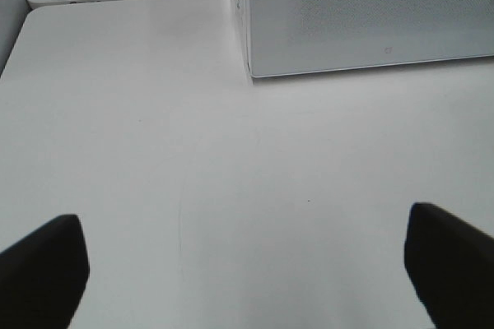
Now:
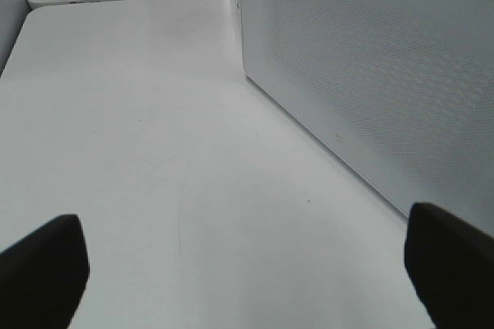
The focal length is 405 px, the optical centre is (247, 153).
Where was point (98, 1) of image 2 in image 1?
[98, 1]
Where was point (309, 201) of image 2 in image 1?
[309, 200]
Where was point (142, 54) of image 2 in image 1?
[142, 54]
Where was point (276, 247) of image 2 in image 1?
[276, 247]
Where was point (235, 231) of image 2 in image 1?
[235, 231]
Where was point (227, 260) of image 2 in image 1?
[227, 260]
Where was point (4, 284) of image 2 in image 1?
on the gripper
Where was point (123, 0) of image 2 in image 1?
[122, 0]
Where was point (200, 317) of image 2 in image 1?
[200, 317]
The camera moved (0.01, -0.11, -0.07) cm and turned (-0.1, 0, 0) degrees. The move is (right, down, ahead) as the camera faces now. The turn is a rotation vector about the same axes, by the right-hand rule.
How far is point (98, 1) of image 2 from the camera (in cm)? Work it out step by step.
In image 1: (98, 1)
Lens distortion: small
Without the rotation = (98, 1) rotated by (0.1, 0, 0) degrees = (98, 0)
Shift in y = 0 - 1 = -1 px, too small to triangulate
Depth by eye: about 72.9 cm
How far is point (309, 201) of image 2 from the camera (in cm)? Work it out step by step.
In image 1: (309, 200)
Lens distortion: small
Without the rotation = (309, 200) rotated by (0.1, 0, 0) degrees = (309, 199)
Shift in y = 199 - 201 = -2 px, too small to triangulate
Depth by eye: about 43.1 cm
